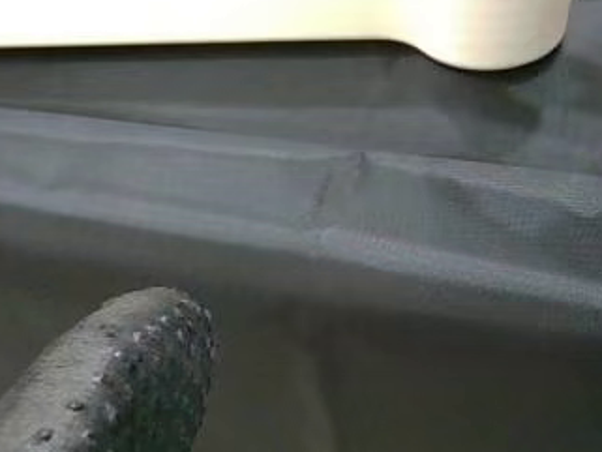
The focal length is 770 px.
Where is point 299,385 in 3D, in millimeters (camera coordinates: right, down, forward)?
(0, 52, 247)

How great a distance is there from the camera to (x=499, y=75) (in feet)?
0.791

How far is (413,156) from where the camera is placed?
22.4cm

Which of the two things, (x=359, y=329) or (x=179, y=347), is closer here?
(x=179, y=347)

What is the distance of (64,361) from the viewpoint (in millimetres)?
76

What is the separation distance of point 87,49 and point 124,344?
23.4 cm

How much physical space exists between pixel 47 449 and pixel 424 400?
0.173 meters

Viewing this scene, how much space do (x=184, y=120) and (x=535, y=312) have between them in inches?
5.21

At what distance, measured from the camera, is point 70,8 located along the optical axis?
28.2 cm

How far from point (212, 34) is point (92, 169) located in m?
0.064

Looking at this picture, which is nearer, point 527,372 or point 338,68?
point 527,372

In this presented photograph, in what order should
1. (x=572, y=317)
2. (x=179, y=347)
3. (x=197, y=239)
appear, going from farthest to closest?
1. (x=197, y=239)
2. (x=572, y=317)
3. (x=179, y=347)

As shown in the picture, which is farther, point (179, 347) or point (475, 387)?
point (475, 387)

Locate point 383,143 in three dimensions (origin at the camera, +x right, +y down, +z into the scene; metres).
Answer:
(0.026, -0.025, 0.232)

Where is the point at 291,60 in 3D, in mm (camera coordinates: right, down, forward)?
(-3, -56, 264)

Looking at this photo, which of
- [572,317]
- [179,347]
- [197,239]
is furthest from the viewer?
[197,239]

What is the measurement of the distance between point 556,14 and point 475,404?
0.125m

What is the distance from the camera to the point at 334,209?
0.722ft

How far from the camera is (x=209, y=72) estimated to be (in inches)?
10.59

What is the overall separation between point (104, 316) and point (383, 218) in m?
0.137

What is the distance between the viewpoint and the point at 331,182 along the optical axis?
226mm

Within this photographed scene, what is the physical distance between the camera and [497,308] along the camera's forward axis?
193 mm

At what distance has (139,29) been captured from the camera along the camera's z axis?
0.914 feet
